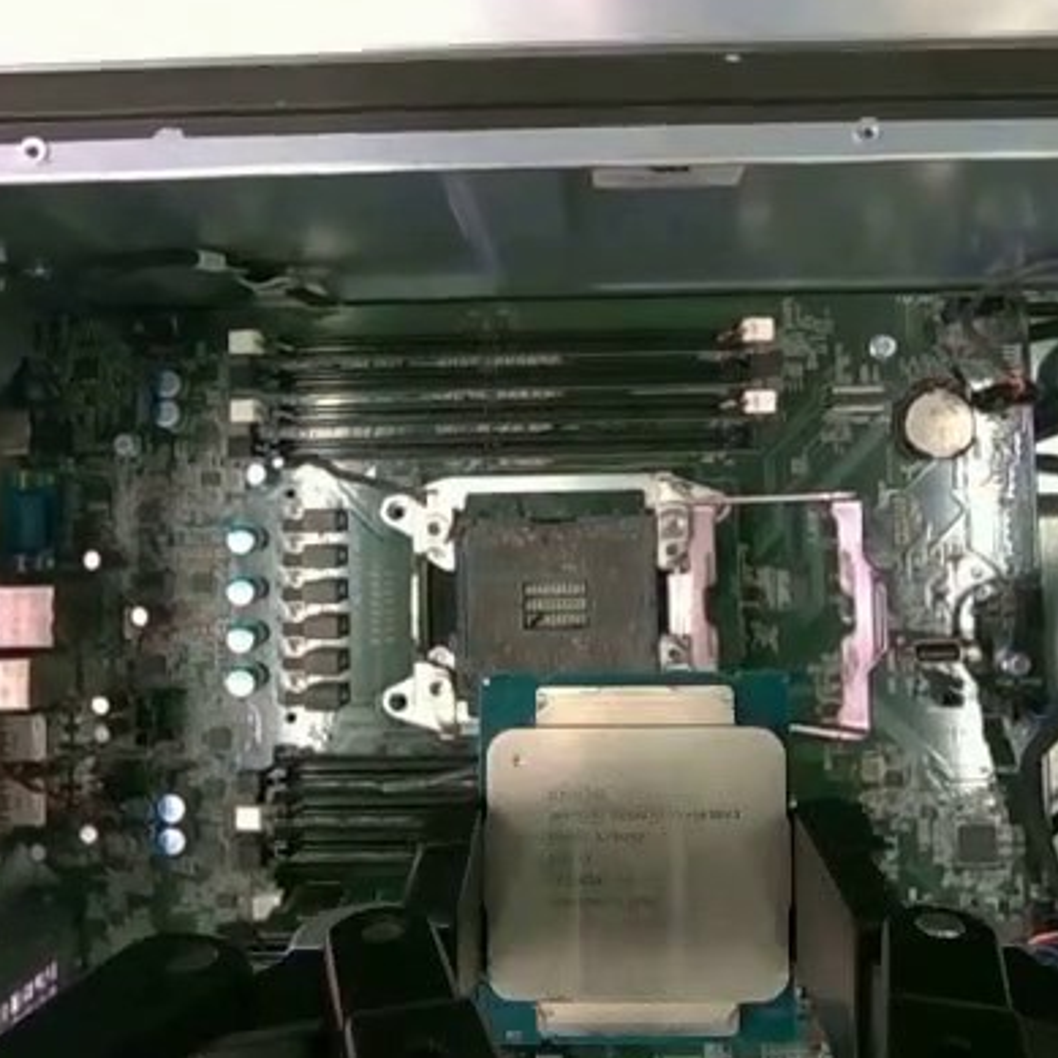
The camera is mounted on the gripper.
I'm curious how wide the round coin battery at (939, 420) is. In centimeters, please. Around 2.3 cm, I'd say.
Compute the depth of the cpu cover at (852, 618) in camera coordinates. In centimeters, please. Estimated at 31.7 cm.
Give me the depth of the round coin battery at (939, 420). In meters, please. It's about 0.315 m away.
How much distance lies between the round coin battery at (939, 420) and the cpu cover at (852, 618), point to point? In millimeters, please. My estimate is 63 mm.
